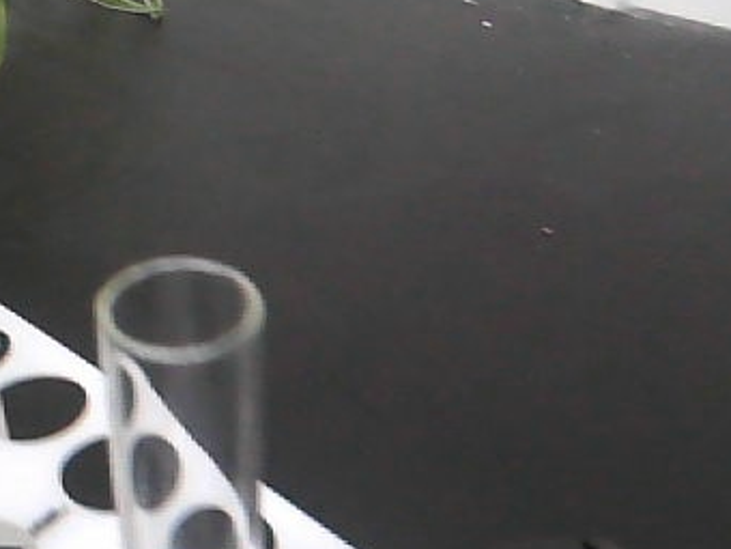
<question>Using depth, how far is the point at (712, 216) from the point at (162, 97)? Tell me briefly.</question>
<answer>approx 29.0 centimetres</answer>
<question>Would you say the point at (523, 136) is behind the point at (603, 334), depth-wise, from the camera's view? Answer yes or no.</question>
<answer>yes</answer>
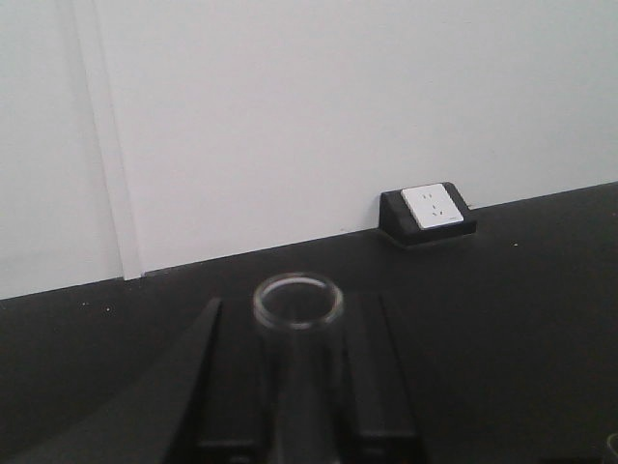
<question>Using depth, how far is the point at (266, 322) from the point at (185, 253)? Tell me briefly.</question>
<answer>approx 69.0 centimetres</answer>
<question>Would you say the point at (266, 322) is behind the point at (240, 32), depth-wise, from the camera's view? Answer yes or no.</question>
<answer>no</answer>
